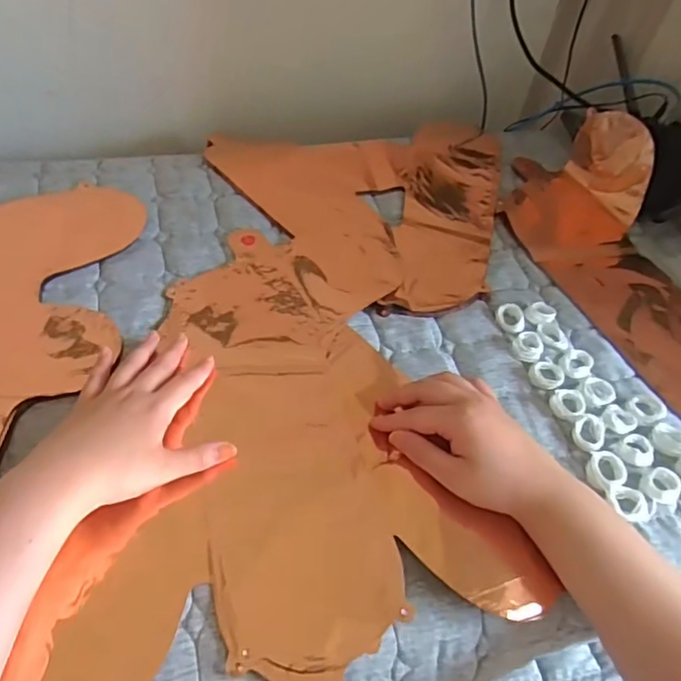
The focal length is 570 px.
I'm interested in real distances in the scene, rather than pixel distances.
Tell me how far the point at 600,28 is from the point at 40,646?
917 millimetres

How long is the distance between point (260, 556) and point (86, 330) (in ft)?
0.84

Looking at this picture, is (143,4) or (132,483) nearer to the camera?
(132,483)

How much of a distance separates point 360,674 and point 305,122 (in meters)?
0.73

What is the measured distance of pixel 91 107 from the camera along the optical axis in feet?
2.51

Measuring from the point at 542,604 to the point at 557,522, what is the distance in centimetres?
6.1

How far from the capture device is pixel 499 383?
1.770 ft

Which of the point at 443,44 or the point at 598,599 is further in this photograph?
the point at 443,44

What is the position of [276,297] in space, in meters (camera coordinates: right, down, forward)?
(-0.065, -0.044, 0.569)

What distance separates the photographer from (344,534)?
0.42 m

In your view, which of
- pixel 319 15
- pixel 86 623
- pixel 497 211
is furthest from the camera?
pixel 319 15

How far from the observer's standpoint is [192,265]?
0.59 metres

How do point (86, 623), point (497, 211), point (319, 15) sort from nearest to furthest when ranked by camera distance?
point (86, 623) < point (497, 211) < point (319, 15)

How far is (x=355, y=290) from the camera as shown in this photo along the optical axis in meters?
0.59

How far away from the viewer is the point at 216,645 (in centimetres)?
38.5

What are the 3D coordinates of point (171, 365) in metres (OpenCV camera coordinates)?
(-0.147, 0.021, 0.492)

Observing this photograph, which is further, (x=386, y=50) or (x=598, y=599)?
(x=386, y=50)

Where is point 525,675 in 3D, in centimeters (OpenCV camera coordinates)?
(17.6, 31.9, 57.4)

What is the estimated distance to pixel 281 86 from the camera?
83.3 cm

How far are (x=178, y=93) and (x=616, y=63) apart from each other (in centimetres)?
60.7

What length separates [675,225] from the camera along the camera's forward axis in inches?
28.41

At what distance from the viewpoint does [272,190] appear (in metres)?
0.67

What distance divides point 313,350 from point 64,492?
0.24m
